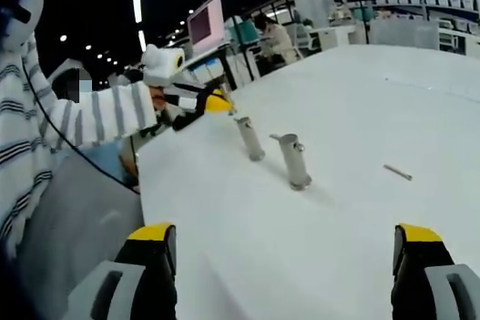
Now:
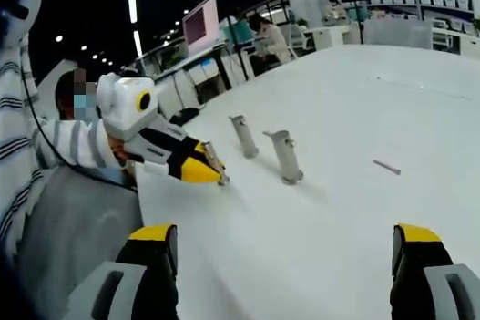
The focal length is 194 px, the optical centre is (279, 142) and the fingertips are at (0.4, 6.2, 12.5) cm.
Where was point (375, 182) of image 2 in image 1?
[383, 186]
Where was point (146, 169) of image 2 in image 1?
[149, 169]
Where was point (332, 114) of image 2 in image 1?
[340, 116]
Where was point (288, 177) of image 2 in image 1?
[295, 182]
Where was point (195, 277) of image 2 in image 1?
[195, 279]
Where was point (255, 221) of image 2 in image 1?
[260, 226]
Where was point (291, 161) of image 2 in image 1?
[299, 166]
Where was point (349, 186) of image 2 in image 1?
[358, 191]
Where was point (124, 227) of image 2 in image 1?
[125, 229]
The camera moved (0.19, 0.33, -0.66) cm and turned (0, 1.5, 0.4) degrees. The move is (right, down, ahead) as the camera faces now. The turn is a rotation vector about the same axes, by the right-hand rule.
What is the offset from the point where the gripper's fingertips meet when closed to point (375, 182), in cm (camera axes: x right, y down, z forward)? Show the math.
Same point in image 1: (383, 186)
Lens distortion: too large to triangulate
Depth: about 19.4 cm
Right of the camera: about 10.8 cm
Down from the camera: about 4.4 cm
Offset = (right, down, depth) - fingertips = (10.8, 4.4, 19.4) - (0.4, 6.2, 12.5) = (10.4, -1.8, 6.9) cm
Between the fingers? no
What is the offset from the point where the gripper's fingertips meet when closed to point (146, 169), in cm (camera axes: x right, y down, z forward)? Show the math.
Same point in image 1: (149, 169)
Lens distortion: too large to triangulate
Depth: about 18.9 cm
Right of the camera: about -15.8 cm
Down from the camera: about 3.2 cm
Offset = (right, down, depth) - fingertips = (-15.8, 3.2, 18.9) - (0.4, 6.2, 12.5) = (-16.2, -3.0, 6.4) cm
Between the fingers? no
